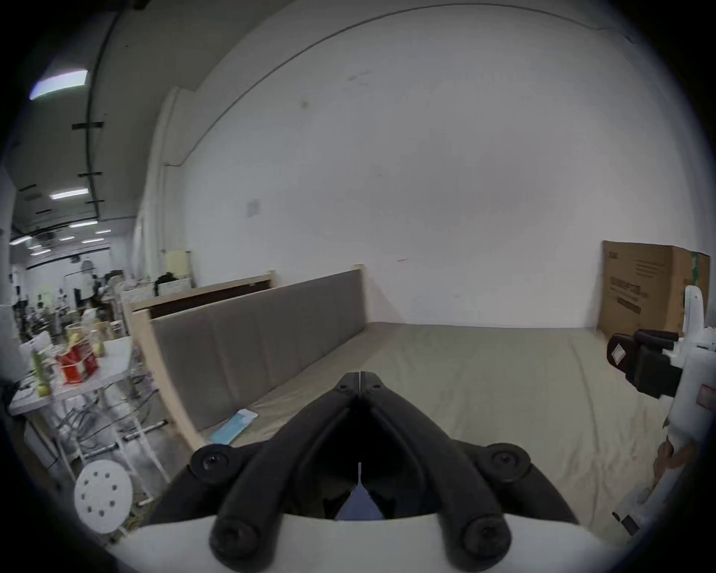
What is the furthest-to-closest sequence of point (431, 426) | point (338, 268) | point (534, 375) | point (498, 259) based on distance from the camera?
1. point (338, 268)
2. point (498, 259)
3. point (534, 375)
4. point (431, 426)

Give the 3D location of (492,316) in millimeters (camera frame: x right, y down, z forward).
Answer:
(758, 162, 1038)

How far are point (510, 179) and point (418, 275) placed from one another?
2.555 ft

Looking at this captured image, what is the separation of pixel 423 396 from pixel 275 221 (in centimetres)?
169.1

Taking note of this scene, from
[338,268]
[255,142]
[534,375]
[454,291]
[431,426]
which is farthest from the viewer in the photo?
[255,142]

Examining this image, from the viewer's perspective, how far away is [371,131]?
1149mm

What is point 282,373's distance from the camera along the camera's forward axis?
729 mm

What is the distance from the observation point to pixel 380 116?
3.592ft

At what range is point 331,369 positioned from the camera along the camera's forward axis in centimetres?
82.6

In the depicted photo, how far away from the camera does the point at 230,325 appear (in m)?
0.566

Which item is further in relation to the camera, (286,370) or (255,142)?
(255,142)

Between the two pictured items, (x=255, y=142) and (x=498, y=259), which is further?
(x=255, y=142)

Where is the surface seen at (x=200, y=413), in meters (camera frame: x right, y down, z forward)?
(-0.460, 0.367, 0.431)

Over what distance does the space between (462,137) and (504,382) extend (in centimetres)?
122.7

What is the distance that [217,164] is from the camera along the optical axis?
2.044 m

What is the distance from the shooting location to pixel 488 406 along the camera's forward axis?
1.575 ft

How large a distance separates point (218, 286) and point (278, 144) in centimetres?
131.4

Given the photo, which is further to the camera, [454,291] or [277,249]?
[277,249]

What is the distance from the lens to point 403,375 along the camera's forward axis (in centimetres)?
73.0

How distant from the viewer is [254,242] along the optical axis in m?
1.861

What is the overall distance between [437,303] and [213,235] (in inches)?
104.67

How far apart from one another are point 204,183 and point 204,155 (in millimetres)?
507

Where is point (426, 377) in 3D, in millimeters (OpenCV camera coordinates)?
(243, 324, 694)
